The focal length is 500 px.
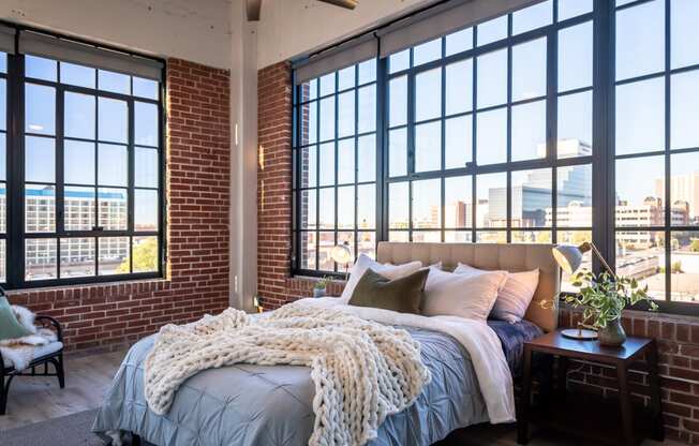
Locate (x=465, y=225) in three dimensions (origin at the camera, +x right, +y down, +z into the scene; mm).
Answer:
(964, 22, 4172)

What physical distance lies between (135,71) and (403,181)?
3100mm

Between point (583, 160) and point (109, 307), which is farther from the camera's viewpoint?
point (109, 307)

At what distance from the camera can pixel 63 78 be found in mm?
4934

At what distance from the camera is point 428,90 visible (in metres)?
4.46

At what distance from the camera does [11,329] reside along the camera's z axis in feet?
12.2

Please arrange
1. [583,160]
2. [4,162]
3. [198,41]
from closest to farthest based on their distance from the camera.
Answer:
1. [583,160]
2. [4,162]
3. [198,41]

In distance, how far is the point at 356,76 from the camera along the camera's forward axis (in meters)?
5.13

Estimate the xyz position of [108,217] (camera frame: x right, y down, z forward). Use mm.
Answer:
(-2485, -61, 5195)

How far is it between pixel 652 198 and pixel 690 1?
123cm

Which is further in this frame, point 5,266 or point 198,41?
point 198,41

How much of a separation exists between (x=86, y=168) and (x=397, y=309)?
11.8 ft

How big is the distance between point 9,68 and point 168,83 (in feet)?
4.75

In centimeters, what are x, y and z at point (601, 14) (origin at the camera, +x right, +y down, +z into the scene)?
(170, -140, 339)

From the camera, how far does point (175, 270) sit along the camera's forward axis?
5520 mm

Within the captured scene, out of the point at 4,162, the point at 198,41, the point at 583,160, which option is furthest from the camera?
the point at 198,41

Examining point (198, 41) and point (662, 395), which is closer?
point (662, 395)

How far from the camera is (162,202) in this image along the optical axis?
559cm

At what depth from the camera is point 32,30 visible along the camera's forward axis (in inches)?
186

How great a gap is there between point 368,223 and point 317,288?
81 cm

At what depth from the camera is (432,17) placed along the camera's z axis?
4.25 m

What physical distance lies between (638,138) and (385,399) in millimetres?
2426

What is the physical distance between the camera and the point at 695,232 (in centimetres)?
306
